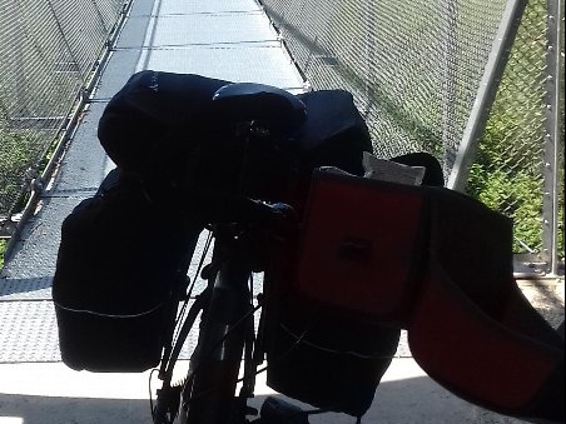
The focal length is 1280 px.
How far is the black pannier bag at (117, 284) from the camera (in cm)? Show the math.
Opposite edges: (130, 179), (76, 371)
True size ≈ 22.2 cm
Apparent size = sqrt((130 - 76)^2 + (371 - 179)^2) = 199 px
Depth = focal length * true size / apparent size = 1280 * 22.2 / 199 = 142.8 cm
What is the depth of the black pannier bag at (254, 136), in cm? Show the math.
Opposite edges: (100, 121), (371, 150)
True size ≈ 28.6 cm
Apparent size = sqrt((371 - 100)^2 + (150 - 121)^2) = 273 px
Depth = focal length * true size / apparent size = 1280 * 28.6 / 273 = 134.1 cm
